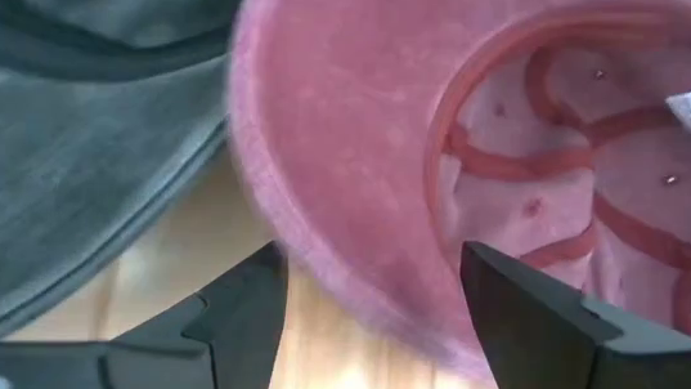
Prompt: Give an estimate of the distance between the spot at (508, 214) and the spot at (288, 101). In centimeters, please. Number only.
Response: 12.0

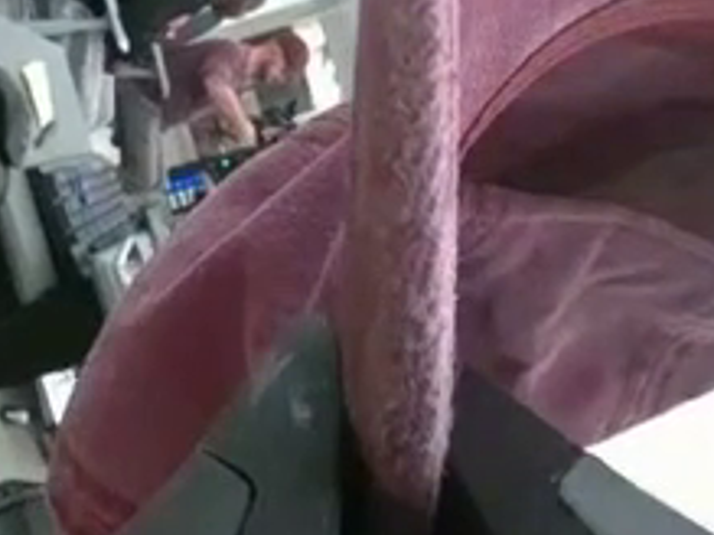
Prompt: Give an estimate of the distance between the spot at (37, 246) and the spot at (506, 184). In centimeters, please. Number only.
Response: 106.7

